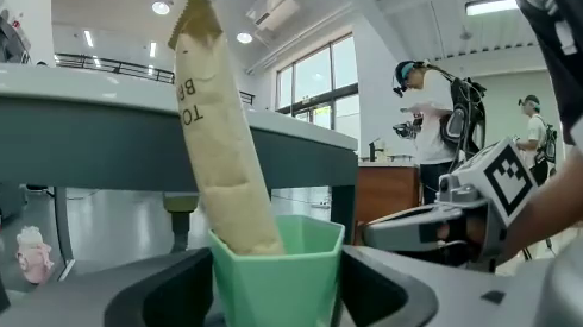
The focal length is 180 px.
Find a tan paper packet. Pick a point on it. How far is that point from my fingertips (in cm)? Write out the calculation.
Where the fingertips would meet: pixel (290, 244), depth ≈ 11.0 cm
Tan paper packet: pixel (218, 144), depth ≈ 8.9 cm
Ahead = object depth - fingertip depth = 8.9 - 11.0 = -2.1 cm
Right of the fingertips ≈ -3.9 cm
Down from the fingertips ≈ -6.3 cm
Straight-line distance = √(ahead² + right² + down²) = √((-2.1)² + (-3.9)² + (-6.3)²) = 7.7 cm
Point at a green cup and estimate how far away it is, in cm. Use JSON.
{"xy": [276, 306], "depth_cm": 7.9}
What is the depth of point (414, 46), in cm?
240.7
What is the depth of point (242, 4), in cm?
445.1
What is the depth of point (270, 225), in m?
0.099
